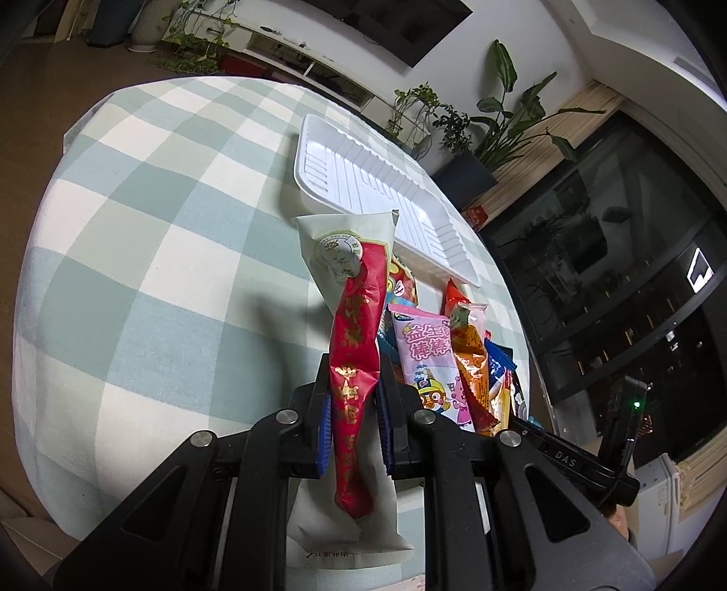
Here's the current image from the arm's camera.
[INFO] depth to the spot at (430, 199): 44.8cm.
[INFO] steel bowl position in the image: Not found.
[INFO] depth offset the spot at (562, 207) relative to the spot at (356, 198): 196.8cm.
